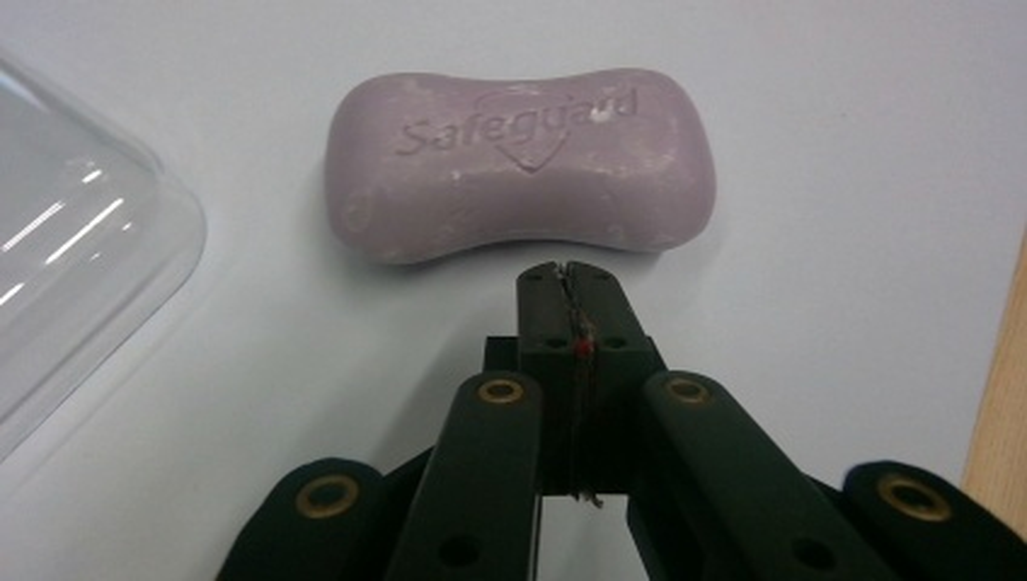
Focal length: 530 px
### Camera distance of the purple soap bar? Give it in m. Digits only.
0.114

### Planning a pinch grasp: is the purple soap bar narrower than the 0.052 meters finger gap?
yes

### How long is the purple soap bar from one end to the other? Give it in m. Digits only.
0.088

